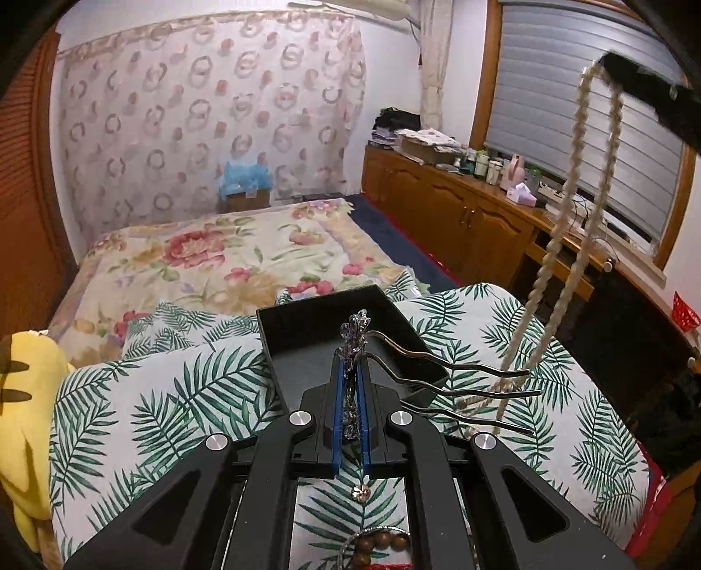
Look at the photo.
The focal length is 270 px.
Operator: Tell me which of the surface at (x=292, y=398) and the surface at (x=477, y=146) sits nearer to the lens.
Robot: surface at (x=292, y=398)
Operator: The surface at (x=389, y=150) — depth in m? No need to be exact. Leave out the unit.
Robot: 1.8
Operator: What's the as-the-crow-flies distance from the surface at (x=387, y=517) to the surface at (x=430, y=112) in m? No need to be exact. Leave out the unit.
Robot: 2.2
Operator: At what distance from the camera does the surface at (x=280, y=181) appear in m? No need to be exact. Leave out the unit.
Robot: 1.9
Operator: i need the depth for the surface at (x=430, y=112)
Give it in m. No need to be exact. Leave out the unit.
Robot: 1.6
